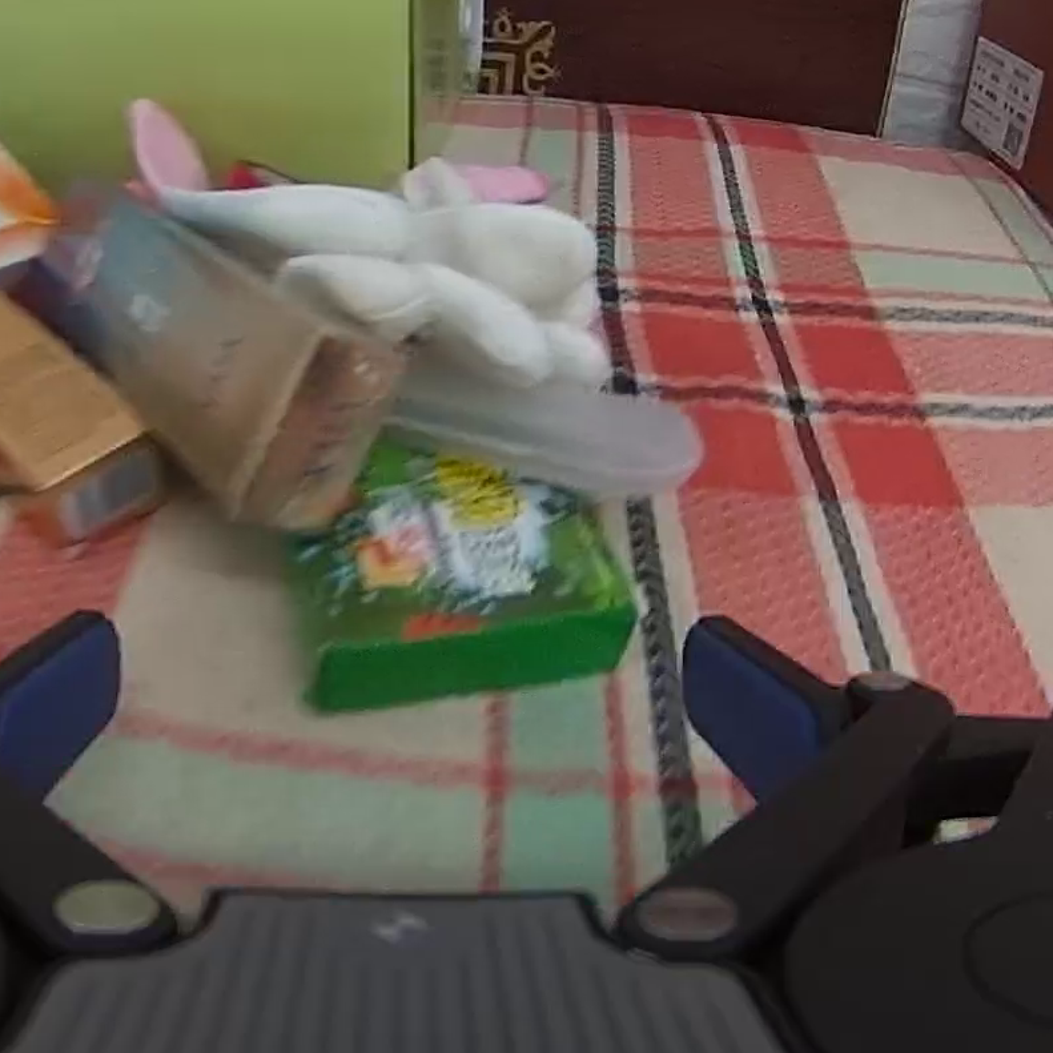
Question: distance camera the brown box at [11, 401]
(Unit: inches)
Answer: 8 in.

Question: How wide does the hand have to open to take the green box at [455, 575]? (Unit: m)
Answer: 0.06 m.

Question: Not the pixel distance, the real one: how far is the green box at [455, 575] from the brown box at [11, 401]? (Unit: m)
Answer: 0.11 m.

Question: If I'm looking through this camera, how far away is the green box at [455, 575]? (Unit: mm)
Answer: 184 mm.

